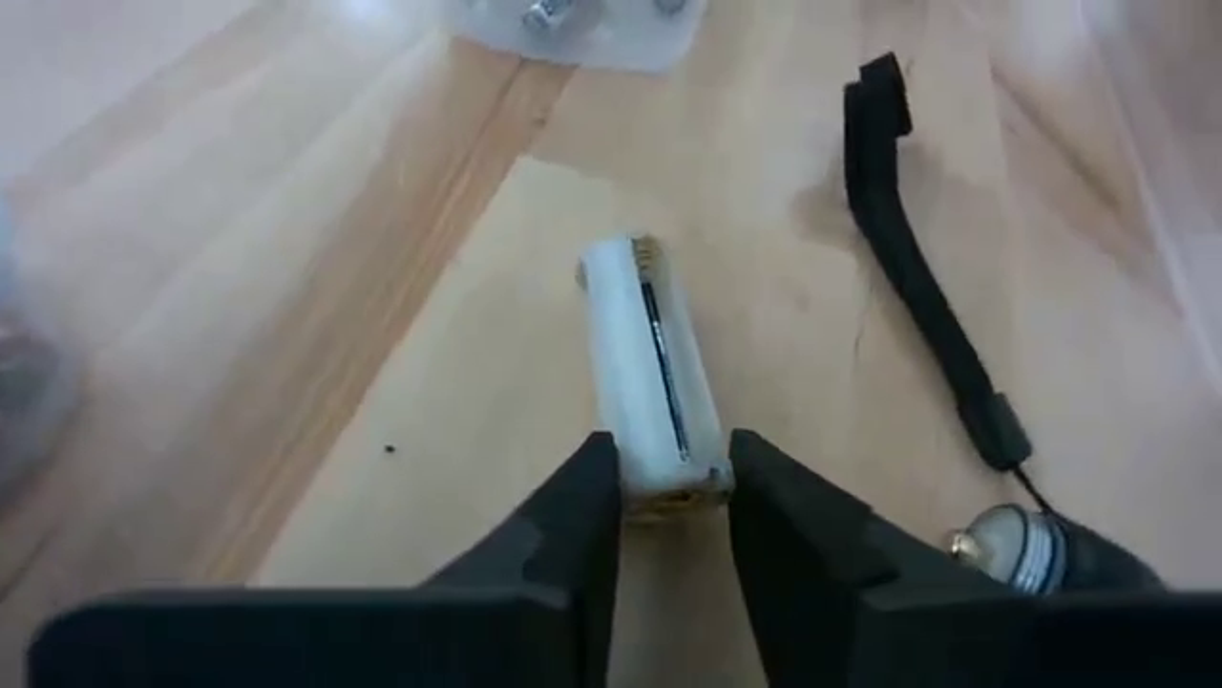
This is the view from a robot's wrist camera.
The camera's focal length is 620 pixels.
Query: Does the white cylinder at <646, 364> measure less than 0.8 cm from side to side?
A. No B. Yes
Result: A
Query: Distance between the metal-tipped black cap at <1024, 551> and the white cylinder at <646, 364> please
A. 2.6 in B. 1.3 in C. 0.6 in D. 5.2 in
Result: A
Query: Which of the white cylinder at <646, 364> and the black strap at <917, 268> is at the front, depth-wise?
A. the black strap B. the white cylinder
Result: B
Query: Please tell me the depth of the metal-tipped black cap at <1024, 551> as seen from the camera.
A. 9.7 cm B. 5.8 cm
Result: A
